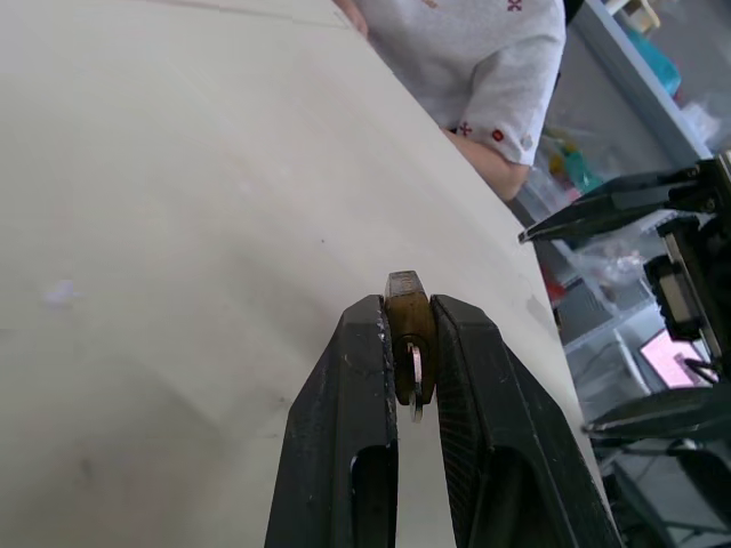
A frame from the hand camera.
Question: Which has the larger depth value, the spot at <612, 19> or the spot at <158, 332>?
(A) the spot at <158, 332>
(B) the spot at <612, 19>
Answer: (B)

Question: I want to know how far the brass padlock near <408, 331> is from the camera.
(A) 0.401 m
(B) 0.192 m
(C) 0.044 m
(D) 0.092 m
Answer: (D)

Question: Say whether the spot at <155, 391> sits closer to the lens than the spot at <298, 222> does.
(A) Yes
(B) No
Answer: (A)

